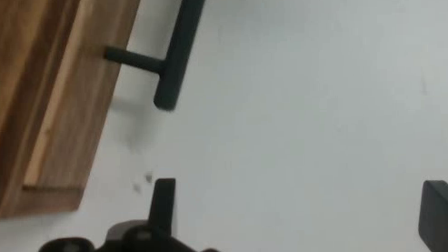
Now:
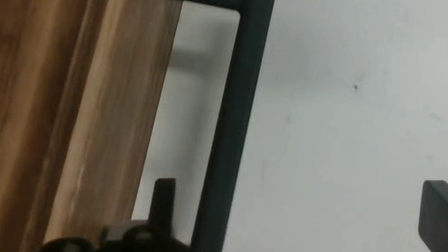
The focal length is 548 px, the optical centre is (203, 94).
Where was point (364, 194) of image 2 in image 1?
[290, 53]
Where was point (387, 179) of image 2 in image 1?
[307, 44]
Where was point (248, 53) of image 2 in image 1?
out of view
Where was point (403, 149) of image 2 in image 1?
[320, 24]
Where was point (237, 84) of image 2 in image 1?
out of view
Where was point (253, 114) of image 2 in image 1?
out of view
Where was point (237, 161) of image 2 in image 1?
[199, 5]
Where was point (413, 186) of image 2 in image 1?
[324, 49]
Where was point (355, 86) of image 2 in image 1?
out of view
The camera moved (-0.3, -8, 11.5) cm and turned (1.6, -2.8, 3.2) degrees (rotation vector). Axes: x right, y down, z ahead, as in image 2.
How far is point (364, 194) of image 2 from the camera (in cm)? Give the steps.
Match in image 1: (290, 53)
Lens distortion: small
Without the rotation = (290, 53) rotated by (-1.6, 2.8, -3.2) degrees = (315, 62)
Shift in y = 62 - 194 = -132 px
Pixels from centre = 62 - 94 = -32 px
Depth = (focal length * move down - pixels from centre * move ahead) / shift = (548 * (-8) - (-32) * 11.5) / (-132) = (-4384 - (-368)) / (-132) = -4016 / (-132) = 30.4 cm
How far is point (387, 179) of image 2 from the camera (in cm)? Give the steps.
Match in image 1: (307, 44)
Lens distortion: small
Without the rotation = (307, 44) rotated by (-1.6, 2.8, -3.2) degrees = (332, 52)
Shift in y = 52 - 179 = -127 px
Pixels from centre = 52 - 94 = -42 px
Depth = (focal length * move down - pixels from centre * move ahead) / shift = (548 * (-8) - (-42) * 11.5) / (-127) = (-4384 - (-483)) / (-127) = -3901 / (-127) = 30.7 cm
